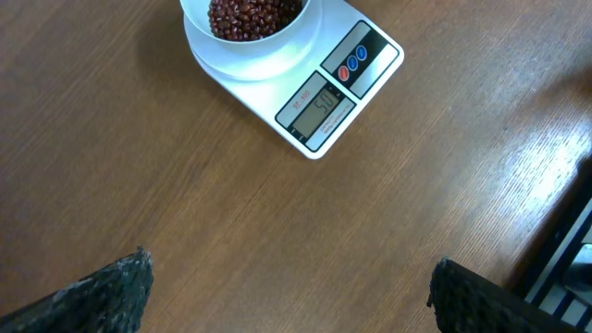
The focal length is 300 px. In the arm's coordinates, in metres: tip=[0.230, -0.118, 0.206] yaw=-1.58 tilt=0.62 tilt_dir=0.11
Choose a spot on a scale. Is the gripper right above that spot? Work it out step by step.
Scale: pixel (307, 83)
Going straight down, the gripper lands at: (313, 234)
Offset right in the picture ≈ -0.005 m
Offset up in the picture ≈ 0.153 m
Picture right, in the arm's axes = (cos(yaw), sin(yaw)) = (cos(-1.58), sin(-1.58)) = (-0.009, -1.000)
Picture up, in the arm's axes = (-sin(yaw), cos(yaw)) = (1.000, -0.009)
Move = offset right × picture right + offset up × picture up = -0.005 × (-0.009, -1.000) + 0.153 × (1.000, -0.009) = (0.153, 0.004) m
Goal = tip + move = (0.230, -0.118) + (0.153, 0.004) = (0.383, -0.114) m
Length of the move = √(0.153² + 0.004²) = 0.153 m
Lined up (within 0.02 m)? 0.153 ≥ 0.02, so no
